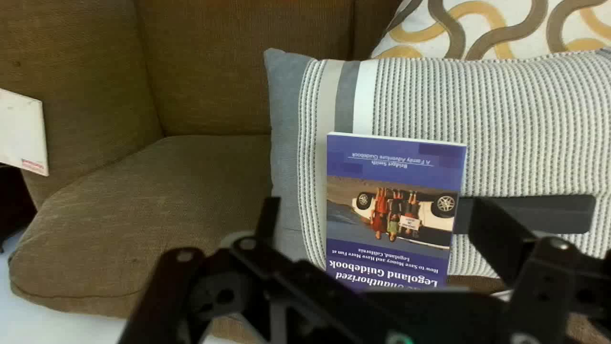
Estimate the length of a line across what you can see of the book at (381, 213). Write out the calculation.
Physical size ≈ 15.3 cm
Endpoints: (327, 209), (454, 220)
Apparent size = √((454 - 327)² + (220 - 209)²) = 127 px
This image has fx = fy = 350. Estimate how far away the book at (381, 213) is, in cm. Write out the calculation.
Distance = focal length × physical size / apparent size = 350 × 15.3 / 127 = 42.2 cm
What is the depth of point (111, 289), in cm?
78.1
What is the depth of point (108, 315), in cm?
82.3
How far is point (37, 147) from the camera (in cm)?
84.1
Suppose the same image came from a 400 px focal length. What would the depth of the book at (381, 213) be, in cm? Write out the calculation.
Distance = focal length × physical size / apparent size = 400 × 15.3 / 127 = 48.2 cm
